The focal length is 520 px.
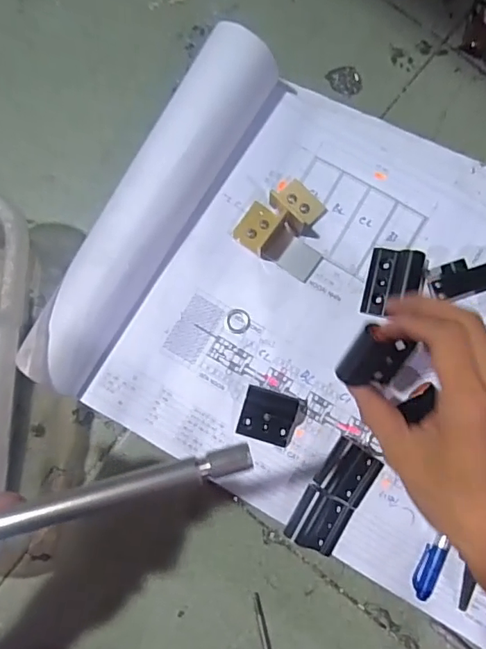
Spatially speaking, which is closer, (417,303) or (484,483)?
(484,483)

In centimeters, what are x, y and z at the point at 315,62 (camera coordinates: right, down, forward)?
(6.0, -21.5, 42.3)

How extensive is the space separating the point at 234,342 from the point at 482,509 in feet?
0.672

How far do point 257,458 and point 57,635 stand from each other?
7.92 inches

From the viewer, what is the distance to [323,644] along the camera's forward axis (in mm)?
386

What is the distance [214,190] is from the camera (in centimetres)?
40.1

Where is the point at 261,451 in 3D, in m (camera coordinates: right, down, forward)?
(0.014, 0.097, 0.394)

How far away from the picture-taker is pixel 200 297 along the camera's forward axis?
40.4cm

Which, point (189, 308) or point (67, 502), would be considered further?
point (189, 308)

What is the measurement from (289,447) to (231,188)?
206 millimetres

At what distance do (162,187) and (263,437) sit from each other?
7.84 inches

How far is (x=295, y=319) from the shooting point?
40.5 cm

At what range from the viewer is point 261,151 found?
1.338 ft

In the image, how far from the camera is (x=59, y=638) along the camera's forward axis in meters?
0.390

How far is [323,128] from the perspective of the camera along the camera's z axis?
1.357 ft

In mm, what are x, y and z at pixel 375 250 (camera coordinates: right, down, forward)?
(104, -58, 405)

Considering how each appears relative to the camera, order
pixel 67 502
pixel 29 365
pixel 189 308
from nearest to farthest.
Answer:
pixel 67 502
pixel 29 365
pixel 189 308

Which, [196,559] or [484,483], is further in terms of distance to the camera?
[196,559]

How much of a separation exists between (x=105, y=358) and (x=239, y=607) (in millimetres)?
214

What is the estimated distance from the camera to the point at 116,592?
39.3 centimetres

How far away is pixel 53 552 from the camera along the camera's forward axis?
396 millimetres

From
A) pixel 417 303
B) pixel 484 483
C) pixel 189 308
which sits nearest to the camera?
pixel 484 483

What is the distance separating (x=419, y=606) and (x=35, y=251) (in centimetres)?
40.1
